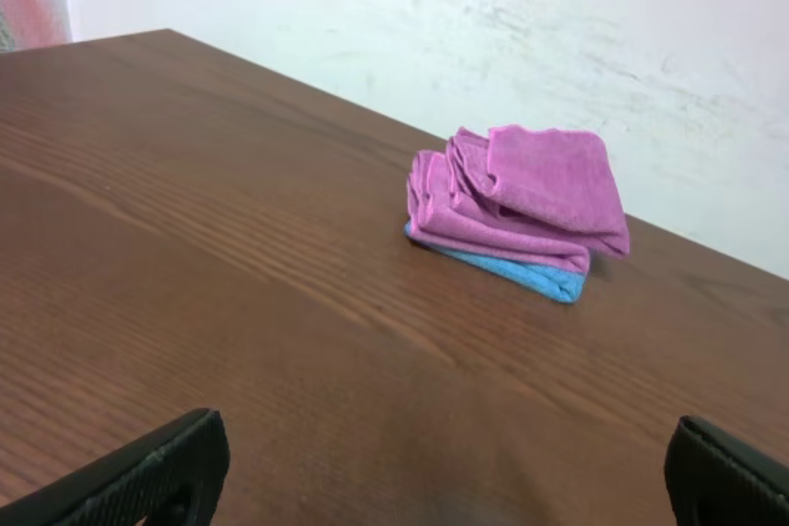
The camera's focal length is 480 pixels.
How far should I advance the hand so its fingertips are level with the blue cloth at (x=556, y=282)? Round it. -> 0.29 m ahead.
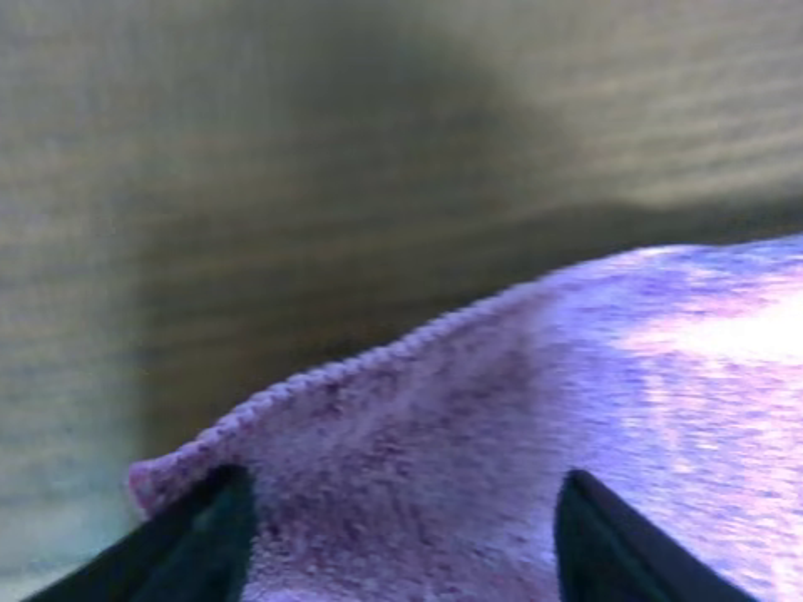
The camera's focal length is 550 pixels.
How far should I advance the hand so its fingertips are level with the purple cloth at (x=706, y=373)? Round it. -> 0.02 m ahead.
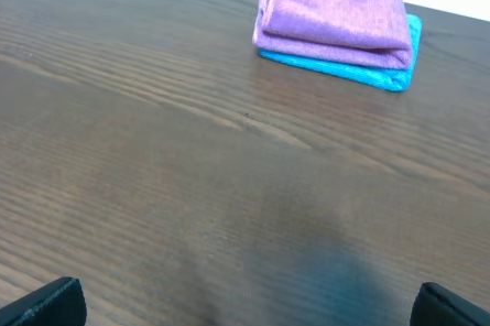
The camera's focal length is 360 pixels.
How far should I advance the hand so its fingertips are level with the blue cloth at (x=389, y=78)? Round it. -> 0.29 m ahead.
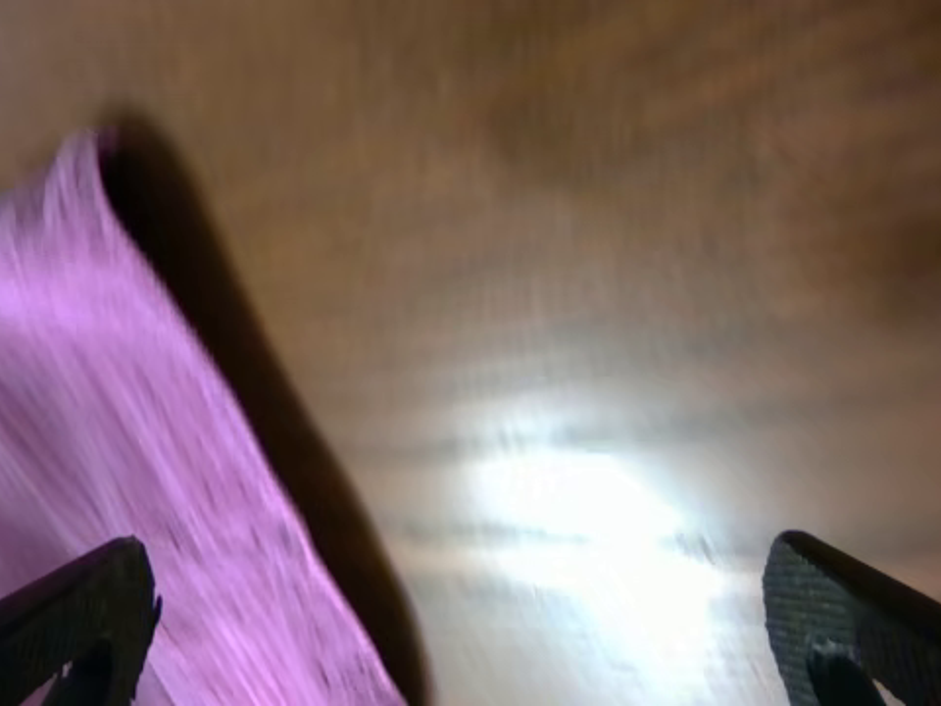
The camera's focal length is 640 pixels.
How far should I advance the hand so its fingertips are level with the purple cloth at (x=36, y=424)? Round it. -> 0.14 m ahead.
